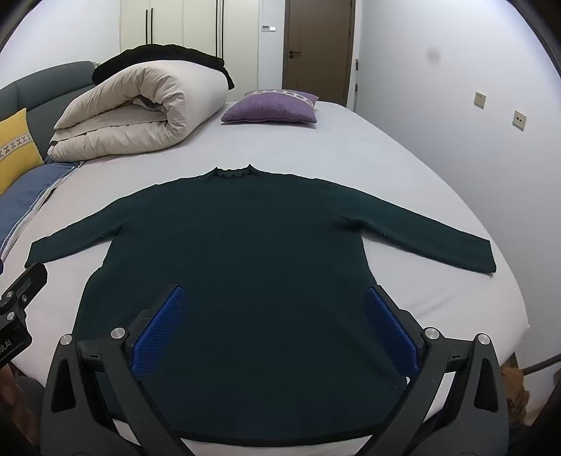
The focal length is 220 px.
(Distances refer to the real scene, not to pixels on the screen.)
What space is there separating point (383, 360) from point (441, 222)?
1.120 feet

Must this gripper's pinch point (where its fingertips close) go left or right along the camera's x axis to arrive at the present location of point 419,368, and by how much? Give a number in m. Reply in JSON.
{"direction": "right", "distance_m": 0.049}

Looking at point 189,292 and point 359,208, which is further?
point 359,208

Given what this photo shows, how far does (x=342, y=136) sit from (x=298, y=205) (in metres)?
0.556

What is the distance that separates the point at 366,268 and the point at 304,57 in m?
3.169

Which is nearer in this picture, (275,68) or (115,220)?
(115,220)

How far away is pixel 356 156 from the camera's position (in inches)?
23.91

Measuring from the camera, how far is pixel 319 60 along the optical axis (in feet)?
7.624

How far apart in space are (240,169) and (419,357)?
476 mm

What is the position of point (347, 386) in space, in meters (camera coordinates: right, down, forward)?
(0.068, 0.150, 0.155)

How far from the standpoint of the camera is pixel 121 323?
18.9 centimetres

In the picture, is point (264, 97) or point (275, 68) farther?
point (275, 68)

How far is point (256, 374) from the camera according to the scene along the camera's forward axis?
16.7 cm

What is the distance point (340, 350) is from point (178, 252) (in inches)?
9.41

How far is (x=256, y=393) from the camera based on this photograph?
152mm

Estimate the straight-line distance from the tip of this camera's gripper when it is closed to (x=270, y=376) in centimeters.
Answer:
10.8

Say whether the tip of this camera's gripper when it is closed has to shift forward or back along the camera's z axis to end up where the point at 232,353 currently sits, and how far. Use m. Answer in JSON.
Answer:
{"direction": "forward", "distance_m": 0.053}

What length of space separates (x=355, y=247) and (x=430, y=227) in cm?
19.1

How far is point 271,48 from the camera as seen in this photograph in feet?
7.174

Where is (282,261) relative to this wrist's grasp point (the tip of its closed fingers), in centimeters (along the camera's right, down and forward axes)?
(0.7, 0.7, 14.2)

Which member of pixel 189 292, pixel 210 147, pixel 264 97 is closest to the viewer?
pixel 189 292

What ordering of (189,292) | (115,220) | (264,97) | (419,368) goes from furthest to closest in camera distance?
1. (264,97)
2. (115,220)
3. (189,292)
4. (419,368)

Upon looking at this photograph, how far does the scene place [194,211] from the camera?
1.153ft

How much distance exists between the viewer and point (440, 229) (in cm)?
34.1

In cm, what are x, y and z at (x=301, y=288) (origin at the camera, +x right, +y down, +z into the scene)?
(3.0, 7.0, 24.2)

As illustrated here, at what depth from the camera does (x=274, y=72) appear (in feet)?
7.952

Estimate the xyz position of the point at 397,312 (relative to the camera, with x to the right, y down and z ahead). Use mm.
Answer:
(53, 36, 78)
